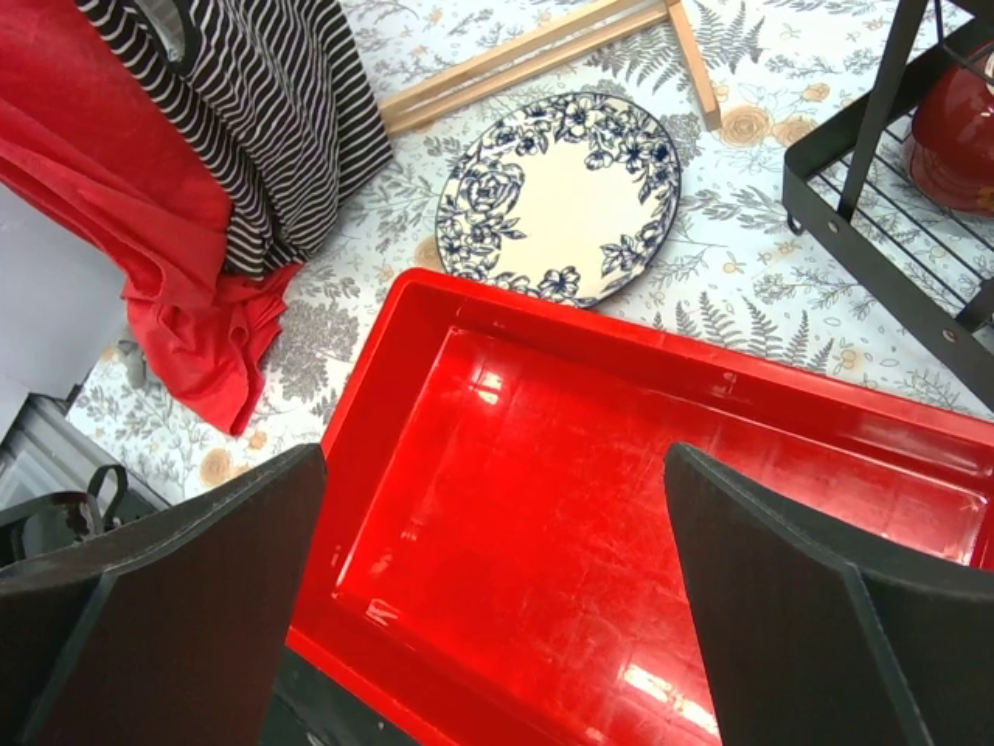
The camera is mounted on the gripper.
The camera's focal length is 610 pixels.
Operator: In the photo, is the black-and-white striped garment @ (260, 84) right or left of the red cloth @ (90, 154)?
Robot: right
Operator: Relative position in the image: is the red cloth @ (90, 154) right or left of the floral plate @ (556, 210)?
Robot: left
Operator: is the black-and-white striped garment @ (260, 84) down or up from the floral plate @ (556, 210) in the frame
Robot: up
